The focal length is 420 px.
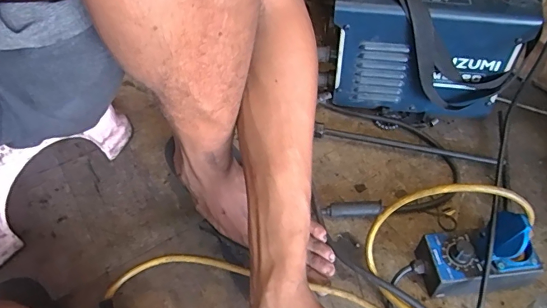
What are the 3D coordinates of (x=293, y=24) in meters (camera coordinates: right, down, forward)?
(0.017, -0.104, 0.339)

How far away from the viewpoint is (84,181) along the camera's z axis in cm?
58.9

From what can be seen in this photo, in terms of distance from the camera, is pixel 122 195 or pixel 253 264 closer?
pixel 253 264

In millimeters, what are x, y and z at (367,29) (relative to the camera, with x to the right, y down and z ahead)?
(127, -167, 561)

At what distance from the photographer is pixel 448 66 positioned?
1.893 ft

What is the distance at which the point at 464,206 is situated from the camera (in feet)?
1.77

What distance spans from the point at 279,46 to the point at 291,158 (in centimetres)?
9.0

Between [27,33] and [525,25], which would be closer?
[27,33]

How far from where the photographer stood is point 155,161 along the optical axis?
0.60 m

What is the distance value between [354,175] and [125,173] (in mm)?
317

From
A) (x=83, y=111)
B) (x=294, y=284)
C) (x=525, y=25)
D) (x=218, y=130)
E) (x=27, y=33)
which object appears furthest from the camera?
(x=525, y=25)

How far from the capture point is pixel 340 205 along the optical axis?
1.726 ft

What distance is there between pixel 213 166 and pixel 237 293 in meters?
0.17

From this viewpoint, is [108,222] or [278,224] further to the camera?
[108,222]

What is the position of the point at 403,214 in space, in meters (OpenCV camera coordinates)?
(0.170, 0.078, 0.534)

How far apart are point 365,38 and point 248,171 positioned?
31.6 cm

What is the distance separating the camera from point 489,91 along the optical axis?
0.57 meters

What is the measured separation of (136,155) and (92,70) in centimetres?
29.9

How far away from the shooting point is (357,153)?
0.60 metres

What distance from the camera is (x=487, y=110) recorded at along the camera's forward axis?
0.62 metres

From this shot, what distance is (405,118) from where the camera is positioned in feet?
2.15

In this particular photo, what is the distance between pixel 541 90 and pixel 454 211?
307 mm

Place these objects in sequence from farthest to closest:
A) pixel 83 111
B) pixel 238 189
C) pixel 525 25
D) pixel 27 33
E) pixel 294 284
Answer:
1. pixel 525 25
2. pixel 238 189
3. pixel 83 111
4. pixel 294 284
5. pixel 27 33
